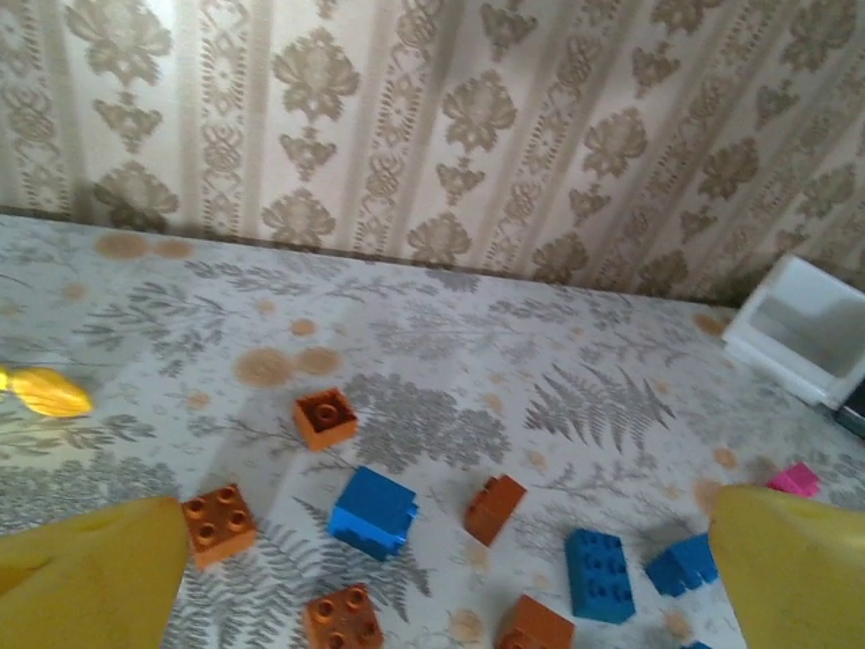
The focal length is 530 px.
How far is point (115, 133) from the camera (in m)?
0.424
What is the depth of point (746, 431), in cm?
48.5
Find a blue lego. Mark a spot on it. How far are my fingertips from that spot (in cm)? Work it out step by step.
Where the fingertips would meet: at (447, 518), depth ≈ 9.4 cm
Blue lego: at (372, 510), depth ≈ 29.5 cm
Ahead = object depth - fingertip depth = 29.5 - 9.4 = 20.1 cm
Right of the fingertips ≈ -3.8 cm
Down from the fingertips ≈ 6.9 cm
Total distance = √(ahead² + right² + down²) = √(20.1² + (-3.8)² + 6.9²) = 21.6 cm
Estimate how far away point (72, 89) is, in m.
0.400
